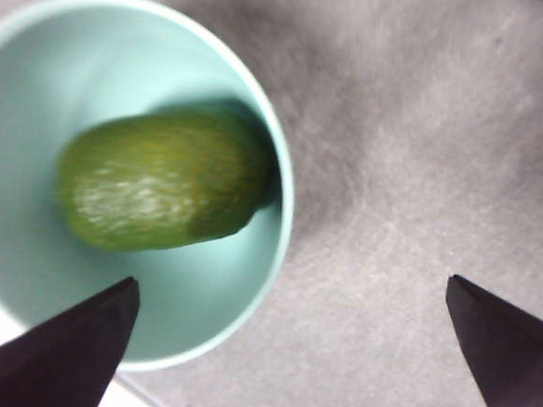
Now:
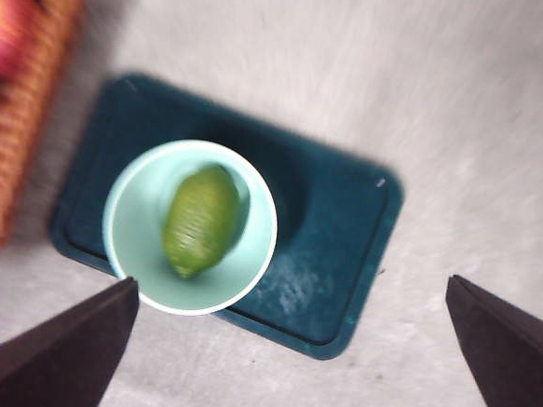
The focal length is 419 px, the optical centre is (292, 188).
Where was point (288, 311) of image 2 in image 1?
out of view
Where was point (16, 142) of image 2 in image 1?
out of view
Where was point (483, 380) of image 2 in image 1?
on the gripper
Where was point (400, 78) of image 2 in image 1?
out of view
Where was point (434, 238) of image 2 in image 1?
out of view
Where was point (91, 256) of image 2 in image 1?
out of view
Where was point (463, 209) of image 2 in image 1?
out of view
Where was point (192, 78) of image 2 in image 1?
out of view
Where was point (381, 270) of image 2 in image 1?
out of view
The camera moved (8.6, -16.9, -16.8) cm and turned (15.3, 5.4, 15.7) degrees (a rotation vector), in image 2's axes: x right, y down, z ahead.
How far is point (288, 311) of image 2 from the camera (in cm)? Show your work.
In image 1: out of view, so can't triangulate
Estimated depth ≈ 34.2 cm
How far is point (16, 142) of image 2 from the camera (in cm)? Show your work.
In image 1: out of view, so can't triangulate
Estimated depth ≈ 29.3 cm
